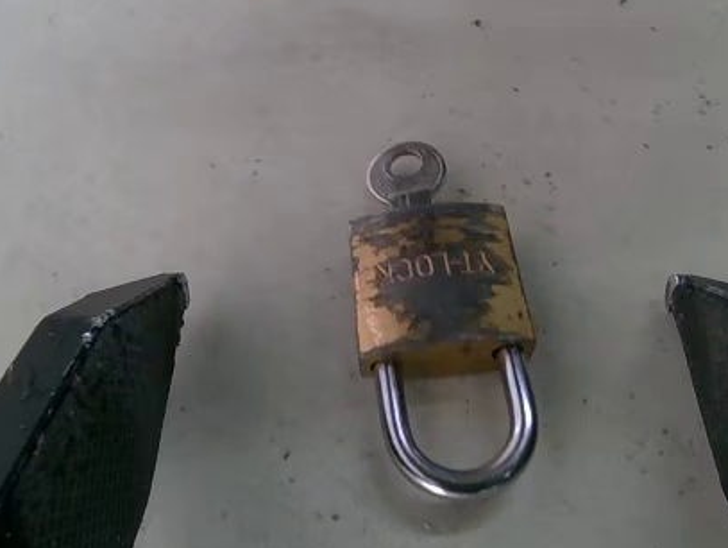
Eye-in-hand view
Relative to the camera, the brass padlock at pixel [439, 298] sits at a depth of 9.5 centimeters.
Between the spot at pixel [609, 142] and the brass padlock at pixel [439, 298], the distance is 5.0 centimeters.
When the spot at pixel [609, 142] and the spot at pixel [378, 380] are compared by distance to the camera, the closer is the spot at pixel [378, 380].
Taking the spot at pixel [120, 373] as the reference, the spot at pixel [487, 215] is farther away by 2.1 centimeters.
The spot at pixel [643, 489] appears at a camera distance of 9.2 centimeters.
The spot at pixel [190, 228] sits 11.6 centimeters from the camera.
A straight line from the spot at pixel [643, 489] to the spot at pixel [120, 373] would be 6.7 centimeters long.
